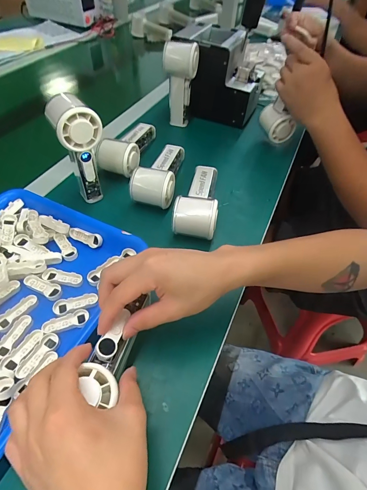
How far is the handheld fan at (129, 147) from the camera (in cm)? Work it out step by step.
Endpoints: (142, 123), (113, 173)
True size ~ 10.7 cm
Size in pixels = sqrt((142 - 113)**2 + (173 - 123)**2) = 58 px
Focal length ~ 290 px
Distance from the camera = focal length * true size / size in pixels = 290 * 10.7 / 58 = 53.5 cm
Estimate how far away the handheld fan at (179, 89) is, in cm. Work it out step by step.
Endpoints: (181, 41), (174, 126)
True size ~ 17.1 cm
Size in pixels = sqrt((181 - 174)**2 + (126 - 41)**2) = 85 px
Distance from the camera = focal length * true size / size in pixels = 290 * 17.1 / 85 = 58.3 cm
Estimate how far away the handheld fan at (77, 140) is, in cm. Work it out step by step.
Endpoints: (55, 94), (102, 197)
True size ~ 16.5 cm
Size in pixels = sqrt((102 - 55)**2 + (197 - 94)**2) = 113 px
Distance from the camera = focal length * true size / size in pixels = 290 * 16.5 / 113 = 42.3 cm
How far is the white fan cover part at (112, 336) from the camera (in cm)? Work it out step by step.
Endpoints: (125, 308), (99, 360)
True size ~ 5.5 cm
Size in pixels = sqrt((125 - 99)**2 + (360 - 308)**2) = 58 px
Distance from the camera = focal length * true size / size in pixels = 290 * 5.5 / 58 = 27.5 cm
